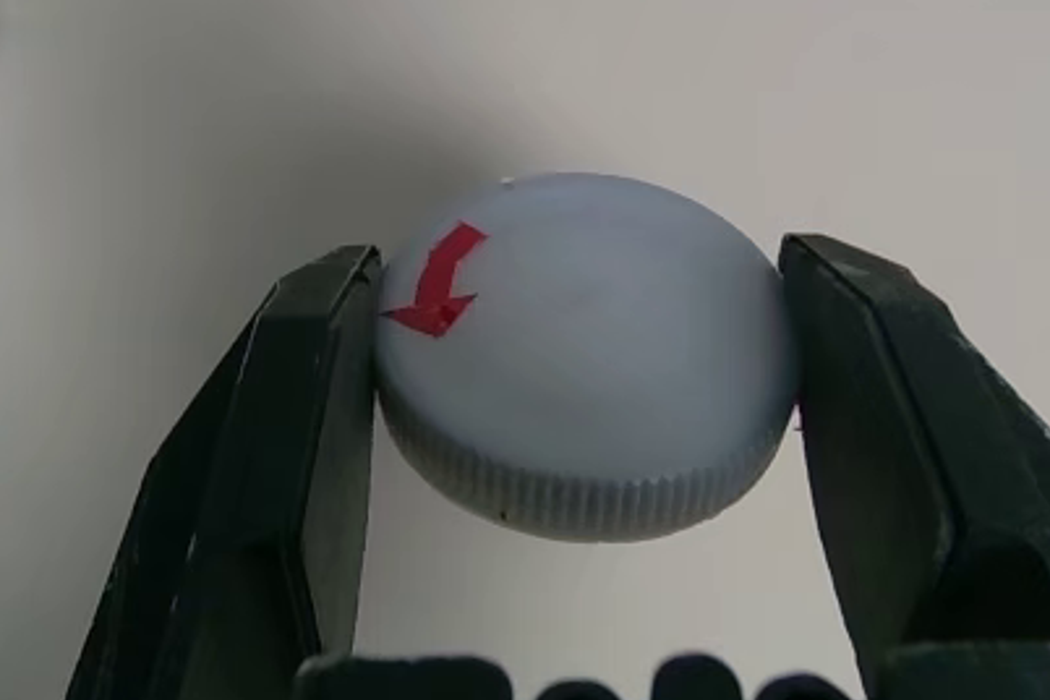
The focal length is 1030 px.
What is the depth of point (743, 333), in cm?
11.7
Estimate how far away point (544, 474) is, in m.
0.104
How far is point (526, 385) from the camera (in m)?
0.111
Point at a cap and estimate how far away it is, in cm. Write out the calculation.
Position in the image: (583, 351)
Edges: (377, 357), (792, 357)
Apparent size = 792 − 377 = 415 px
Actual size ≈ 4.7 cm
Depth = focal length × actual size ÷ apparent size = 1030 × 4.7 ÷ 415 = 11.7 cm
